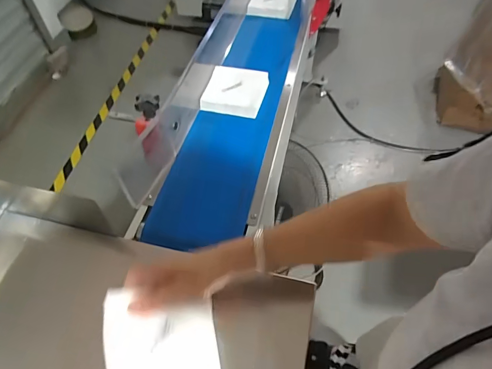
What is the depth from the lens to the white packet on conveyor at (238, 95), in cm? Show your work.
Edges: (205, 87), (264, 97)
True span parallel to the image plane: about 12.2 cm
Span in pixels = sqrt((264 - 205)^2 + (97 - 87)^2) = 60 px
Focal length: about 350 px
Depth = focal length * true span / span in pixels = 350 * 12.2 / 60 = 71.2 cm
